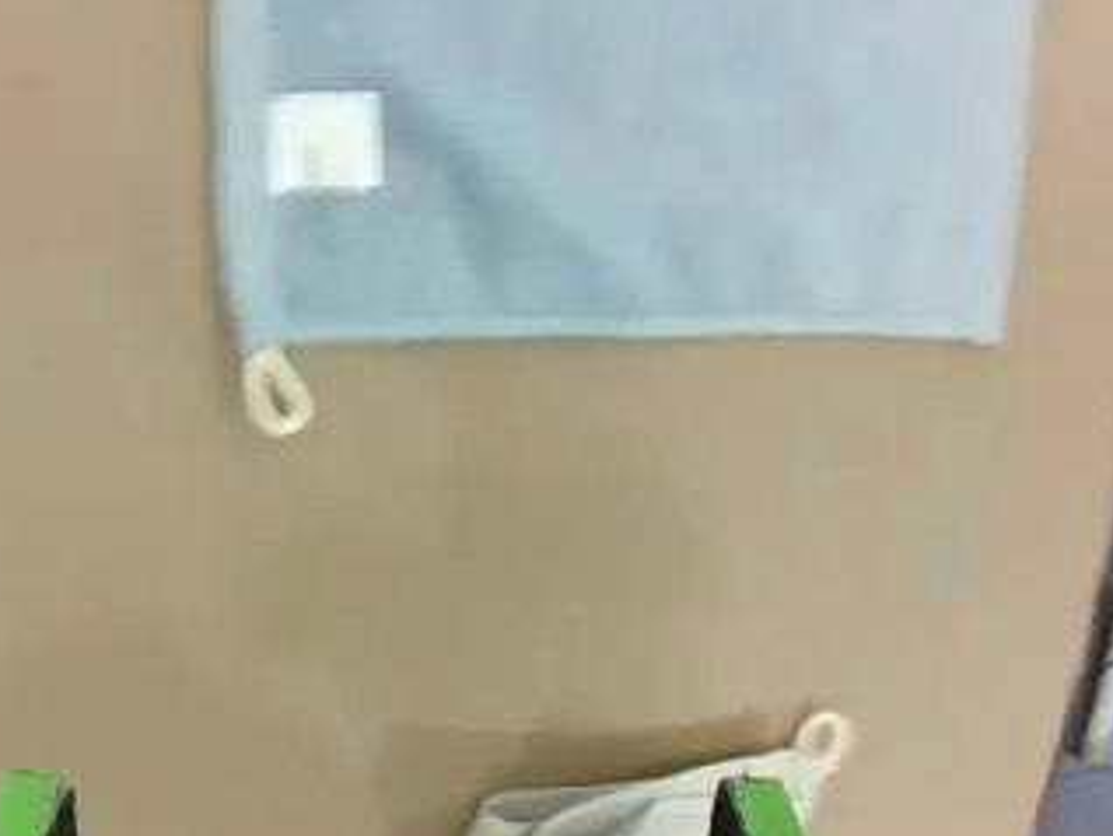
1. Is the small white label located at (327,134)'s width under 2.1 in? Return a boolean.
true
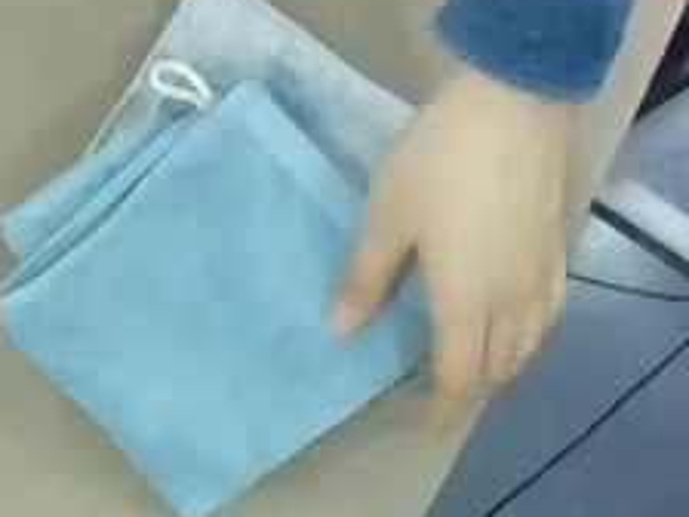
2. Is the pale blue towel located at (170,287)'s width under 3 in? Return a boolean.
false
